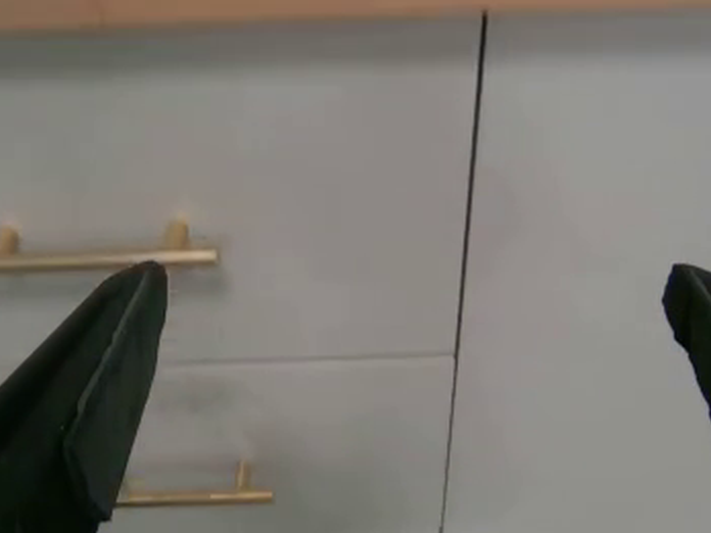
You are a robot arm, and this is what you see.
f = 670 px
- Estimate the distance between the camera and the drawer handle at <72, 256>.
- Approx. 34.6 centimeters.
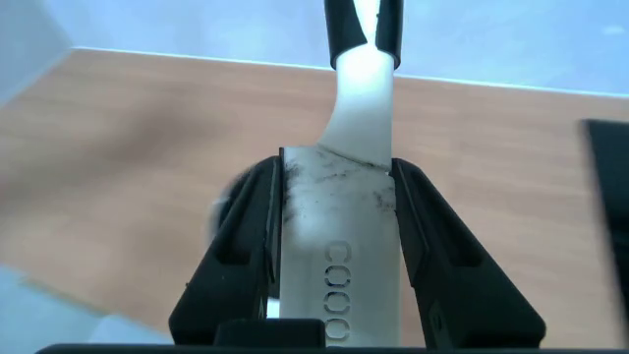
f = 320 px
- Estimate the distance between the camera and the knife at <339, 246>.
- Approx. 11.3 centimeters.
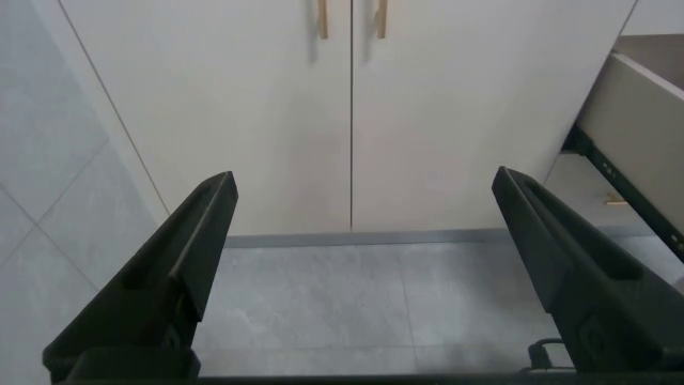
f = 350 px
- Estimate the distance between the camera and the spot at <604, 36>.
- Approx. 53.6 centimeters.
